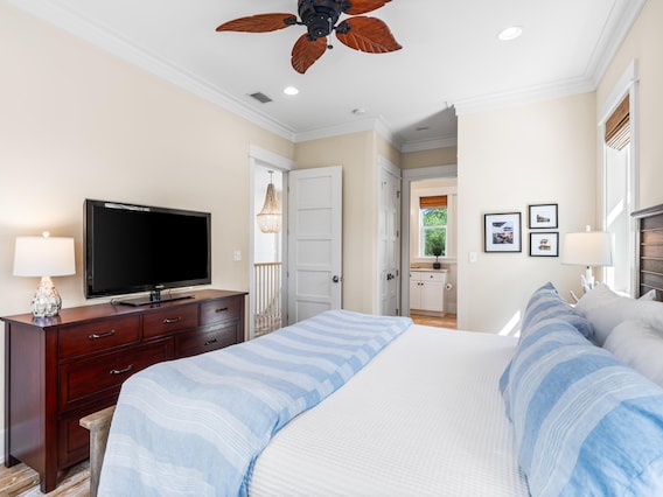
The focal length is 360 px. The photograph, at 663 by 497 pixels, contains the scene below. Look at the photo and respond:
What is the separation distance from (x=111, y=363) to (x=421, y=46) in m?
3.10

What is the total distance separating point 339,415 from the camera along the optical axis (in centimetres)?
122

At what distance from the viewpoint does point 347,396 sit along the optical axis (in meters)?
1.40

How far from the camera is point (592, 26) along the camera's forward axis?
2572 millimetres

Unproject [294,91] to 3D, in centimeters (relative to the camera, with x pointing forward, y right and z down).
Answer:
(351, -37, -155)

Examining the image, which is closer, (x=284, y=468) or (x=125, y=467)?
(x=284, y=468)

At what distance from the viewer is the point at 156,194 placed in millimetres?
2939

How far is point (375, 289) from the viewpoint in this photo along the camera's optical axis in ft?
14.1

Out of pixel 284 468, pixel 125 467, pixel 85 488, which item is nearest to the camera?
pixel 284 468

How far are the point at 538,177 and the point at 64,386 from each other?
13.4 ft

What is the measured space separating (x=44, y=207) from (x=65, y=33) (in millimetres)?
1191

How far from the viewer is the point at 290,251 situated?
466 centimetres

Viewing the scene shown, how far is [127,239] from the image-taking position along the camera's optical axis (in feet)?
8.08

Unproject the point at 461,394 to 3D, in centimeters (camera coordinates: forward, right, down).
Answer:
(144, 51, 58)

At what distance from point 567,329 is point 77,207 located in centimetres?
288

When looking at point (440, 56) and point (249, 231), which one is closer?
point (440, 56)

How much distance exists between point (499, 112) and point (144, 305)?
371 cm

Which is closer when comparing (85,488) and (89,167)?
(85,488)

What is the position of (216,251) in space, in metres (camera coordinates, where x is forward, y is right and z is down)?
(3.49, -1.15, 0.03)

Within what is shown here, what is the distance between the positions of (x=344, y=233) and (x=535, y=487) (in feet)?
12.2

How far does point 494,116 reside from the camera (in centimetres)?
372

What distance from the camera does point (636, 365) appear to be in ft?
3.42

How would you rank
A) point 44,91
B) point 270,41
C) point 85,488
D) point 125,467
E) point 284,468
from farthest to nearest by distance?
point 270,41 → point 44,91 → point 85,488 → point 125,467 → point 284,468
